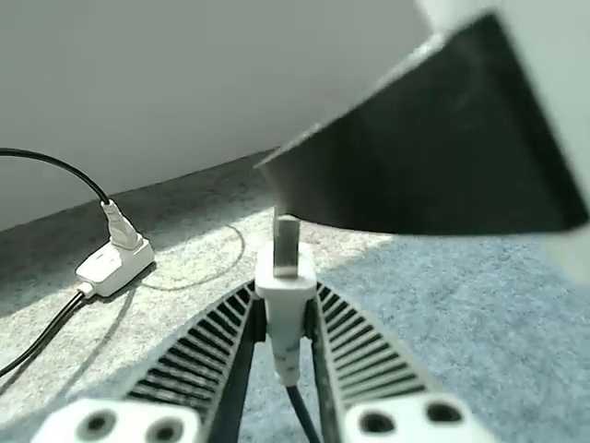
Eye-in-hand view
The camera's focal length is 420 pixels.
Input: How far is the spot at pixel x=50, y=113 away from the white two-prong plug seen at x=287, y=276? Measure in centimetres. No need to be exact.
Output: 34
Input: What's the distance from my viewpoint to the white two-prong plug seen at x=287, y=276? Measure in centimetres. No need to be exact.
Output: 11
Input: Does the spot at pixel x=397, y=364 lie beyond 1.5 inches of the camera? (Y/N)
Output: Y
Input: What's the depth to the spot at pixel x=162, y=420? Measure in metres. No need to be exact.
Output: 0.07
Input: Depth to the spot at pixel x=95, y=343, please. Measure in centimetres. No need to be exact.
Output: 26
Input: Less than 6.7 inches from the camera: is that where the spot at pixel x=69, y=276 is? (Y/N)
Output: N
